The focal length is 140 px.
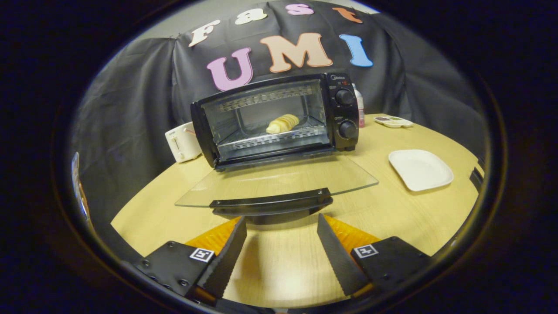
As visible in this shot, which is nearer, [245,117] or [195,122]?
[195,122]

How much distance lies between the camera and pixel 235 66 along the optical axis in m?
0.600

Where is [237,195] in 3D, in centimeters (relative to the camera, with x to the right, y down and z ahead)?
(-7.9, 6.6, 23.9)

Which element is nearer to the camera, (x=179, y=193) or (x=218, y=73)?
(x=179, y=193)

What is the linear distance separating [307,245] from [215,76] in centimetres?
95.6

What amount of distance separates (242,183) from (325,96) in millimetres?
260

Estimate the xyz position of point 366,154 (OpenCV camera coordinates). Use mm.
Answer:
(202, -24, 299)

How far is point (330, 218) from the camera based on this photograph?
129 millimetres

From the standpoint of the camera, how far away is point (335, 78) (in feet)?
0.713

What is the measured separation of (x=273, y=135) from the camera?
0.298 m

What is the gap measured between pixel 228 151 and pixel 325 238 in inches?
11.39

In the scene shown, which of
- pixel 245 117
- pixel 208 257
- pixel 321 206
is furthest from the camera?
pixel 245 117

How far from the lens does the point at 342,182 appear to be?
0.734ft

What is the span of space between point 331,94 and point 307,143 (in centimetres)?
13.6

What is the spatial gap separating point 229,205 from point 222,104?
272mm

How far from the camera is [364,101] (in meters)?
0.662

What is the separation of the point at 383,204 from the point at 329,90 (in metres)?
0.245

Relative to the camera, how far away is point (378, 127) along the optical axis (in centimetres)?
46.7

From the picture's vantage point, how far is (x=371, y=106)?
67.0 centimetres

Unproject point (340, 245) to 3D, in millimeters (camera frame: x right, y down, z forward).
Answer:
(41, 67, 78)

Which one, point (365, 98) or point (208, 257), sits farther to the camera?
point (365, 98)

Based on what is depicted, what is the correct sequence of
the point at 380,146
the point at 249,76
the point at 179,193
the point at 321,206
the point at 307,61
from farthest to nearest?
1. the point at 249,76
2. the point at 307,61
3. the point at 380,146
4. the point at 179,193
5. the point at 321,206

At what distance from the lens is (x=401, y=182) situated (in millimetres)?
181
